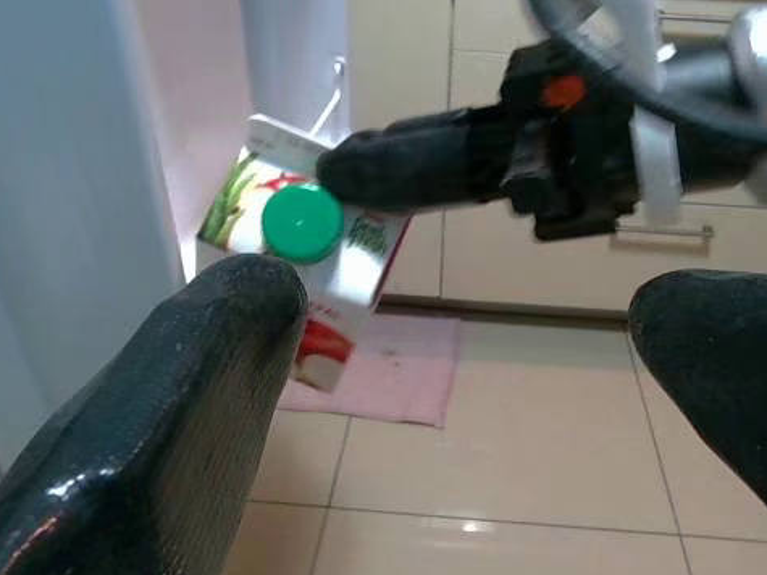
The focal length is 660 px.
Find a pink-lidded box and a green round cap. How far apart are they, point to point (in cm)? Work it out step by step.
Pink-lidded box: at (273, 207), depth ≈ 21.7 cm
Green round cap: at (302, 218), depth ≈ 21.8 cm
Gap across the image ≈ 1.0 cm
Depth gap = 21.8 - 21.7 = 0.1 cm
Straight-line distance = √(gap across the image² + depth gap²) = √(1.0² + 0.1²) = 1.0 cm
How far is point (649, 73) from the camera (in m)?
0.170
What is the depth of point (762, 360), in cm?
7.8
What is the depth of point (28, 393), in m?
0.238
